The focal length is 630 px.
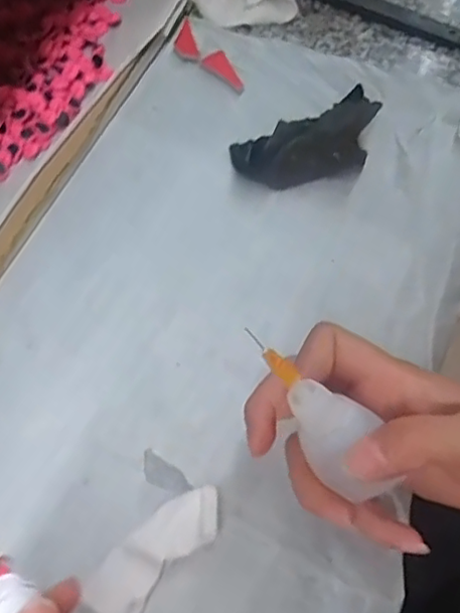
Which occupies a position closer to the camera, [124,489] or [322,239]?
[124,489]

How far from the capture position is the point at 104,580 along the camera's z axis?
0.268 meters

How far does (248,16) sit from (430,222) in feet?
0.648

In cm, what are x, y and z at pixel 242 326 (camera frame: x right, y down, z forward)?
(0.6, 1.1, 33.1)

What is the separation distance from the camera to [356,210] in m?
0.362

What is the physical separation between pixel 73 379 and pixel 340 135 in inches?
8.09

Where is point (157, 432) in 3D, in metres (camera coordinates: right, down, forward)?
(-0.035, 0.061, 0.305)

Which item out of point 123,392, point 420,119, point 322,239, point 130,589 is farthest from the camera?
point 420,119

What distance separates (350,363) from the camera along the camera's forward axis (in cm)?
24.1

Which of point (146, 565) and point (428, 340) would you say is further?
point (428, 340)

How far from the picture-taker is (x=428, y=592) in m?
0.402

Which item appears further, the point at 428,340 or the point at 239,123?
the point at 239,123

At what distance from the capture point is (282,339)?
32.8 cm

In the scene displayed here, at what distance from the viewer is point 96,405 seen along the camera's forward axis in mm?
311

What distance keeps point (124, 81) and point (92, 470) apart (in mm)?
239

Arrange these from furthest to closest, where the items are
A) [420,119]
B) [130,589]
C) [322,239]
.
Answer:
[420,119] > [322,239] > [130,589]

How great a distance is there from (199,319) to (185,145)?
0.121 meters

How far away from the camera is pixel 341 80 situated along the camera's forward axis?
409 millimetres

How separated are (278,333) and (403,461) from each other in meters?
0.123

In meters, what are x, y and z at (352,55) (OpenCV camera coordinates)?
(0.082, -0.168, 0.429)

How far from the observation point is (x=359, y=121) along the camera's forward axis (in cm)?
37.9

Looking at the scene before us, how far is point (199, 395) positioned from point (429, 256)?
0.153m

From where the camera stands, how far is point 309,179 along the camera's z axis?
0.370 meters
